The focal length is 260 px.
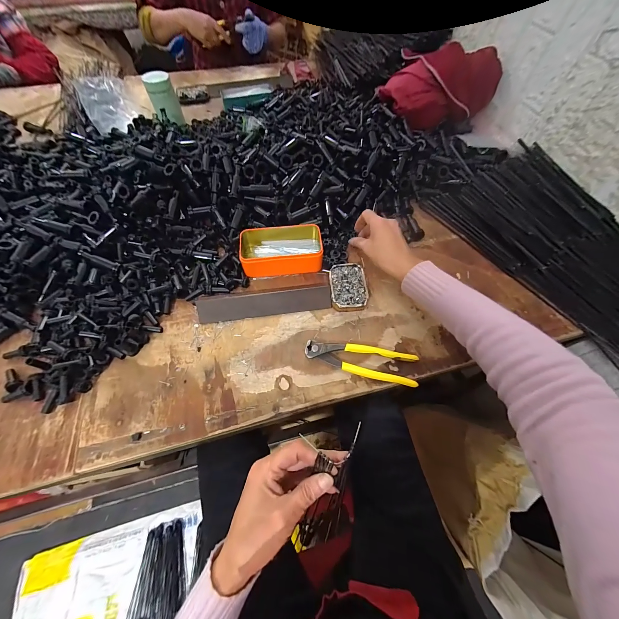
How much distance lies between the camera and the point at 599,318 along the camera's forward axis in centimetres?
40.7

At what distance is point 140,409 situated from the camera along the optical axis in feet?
1.187

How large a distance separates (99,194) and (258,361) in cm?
42.6

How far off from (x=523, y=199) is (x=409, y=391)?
2.546 feet

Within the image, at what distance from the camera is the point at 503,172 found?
53.6 centimetres

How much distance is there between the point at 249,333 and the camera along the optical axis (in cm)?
42.1

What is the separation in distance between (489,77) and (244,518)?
2.956ft

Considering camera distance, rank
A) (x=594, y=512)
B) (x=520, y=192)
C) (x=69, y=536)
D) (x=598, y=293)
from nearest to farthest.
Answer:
1. (x=594, y=512)
2. (x=598, y=293)
3. (x=520, y=192)
4. (x=69, y=536)

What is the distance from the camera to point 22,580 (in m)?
0.769

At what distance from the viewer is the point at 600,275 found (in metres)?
0.424

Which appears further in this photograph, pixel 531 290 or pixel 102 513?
pixel 102 513

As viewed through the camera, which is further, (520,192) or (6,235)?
(520,192)

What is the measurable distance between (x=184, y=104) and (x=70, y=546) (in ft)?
4.623

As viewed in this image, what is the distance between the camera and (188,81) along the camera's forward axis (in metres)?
0.813

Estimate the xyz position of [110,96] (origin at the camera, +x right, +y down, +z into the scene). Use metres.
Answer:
(-0.462, -0.495, 0.604)

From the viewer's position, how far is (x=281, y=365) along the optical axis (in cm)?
39.7

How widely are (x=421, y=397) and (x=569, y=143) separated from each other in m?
0.843

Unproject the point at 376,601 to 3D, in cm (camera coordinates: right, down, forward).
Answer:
(9.1, 39.7, 35.4)

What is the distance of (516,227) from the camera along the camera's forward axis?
487 millimetres

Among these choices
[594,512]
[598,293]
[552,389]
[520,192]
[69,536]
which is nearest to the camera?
[594,512]

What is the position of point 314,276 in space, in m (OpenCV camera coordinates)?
(0.009, -0.060, 0.476)

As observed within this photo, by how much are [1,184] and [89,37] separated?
1658 mm

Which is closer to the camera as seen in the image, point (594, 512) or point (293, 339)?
point (594, 512)
